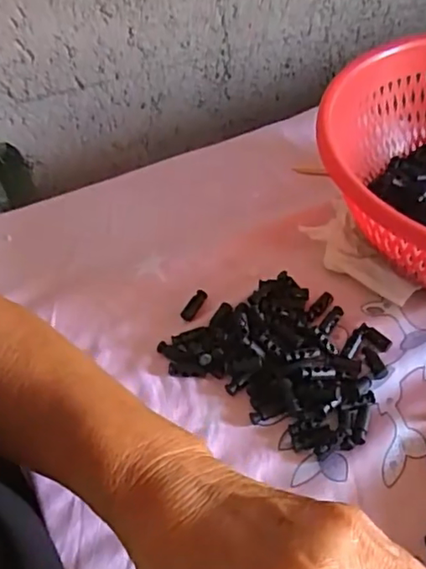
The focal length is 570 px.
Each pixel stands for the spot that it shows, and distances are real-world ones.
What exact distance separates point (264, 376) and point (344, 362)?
0.180 ft

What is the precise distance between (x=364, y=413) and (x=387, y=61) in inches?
10.83

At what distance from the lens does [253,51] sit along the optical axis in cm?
79.1

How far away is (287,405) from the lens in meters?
0.35

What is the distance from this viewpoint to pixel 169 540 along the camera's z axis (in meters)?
0.20

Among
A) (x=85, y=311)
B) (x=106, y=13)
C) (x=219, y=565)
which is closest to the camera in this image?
(x=219, y=565)

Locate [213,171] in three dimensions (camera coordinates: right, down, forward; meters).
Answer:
(0.004, -0.096, 0.526)

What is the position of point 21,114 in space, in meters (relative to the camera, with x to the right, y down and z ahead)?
(-0.225, -0.196, 0.745)

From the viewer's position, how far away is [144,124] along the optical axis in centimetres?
81.4

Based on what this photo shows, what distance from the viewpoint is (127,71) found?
2.476ft

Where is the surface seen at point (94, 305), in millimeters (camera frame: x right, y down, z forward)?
(-85, 19, 431)

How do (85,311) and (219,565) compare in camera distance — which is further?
(85,311)

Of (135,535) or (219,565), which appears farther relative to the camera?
(135,535)

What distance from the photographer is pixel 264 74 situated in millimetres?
815

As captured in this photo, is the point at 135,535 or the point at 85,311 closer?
the point at 135,535

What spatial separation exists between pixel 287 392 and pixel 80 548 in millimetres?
151

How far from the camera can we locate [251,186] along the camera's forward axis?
1.637 feet

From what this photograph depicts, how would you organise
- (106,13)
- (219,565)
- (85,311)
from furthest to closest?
1. (106,13)
2. (85,311)
3. (219,565)

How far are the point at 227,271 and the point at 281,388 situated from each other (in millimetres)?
117

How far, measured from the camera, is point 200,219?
1.577 feet

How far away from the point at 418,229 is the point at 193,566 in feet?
0.71

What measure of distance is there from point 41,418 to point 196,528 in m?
0.10

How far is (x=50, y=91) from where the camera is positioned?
73.9 cm
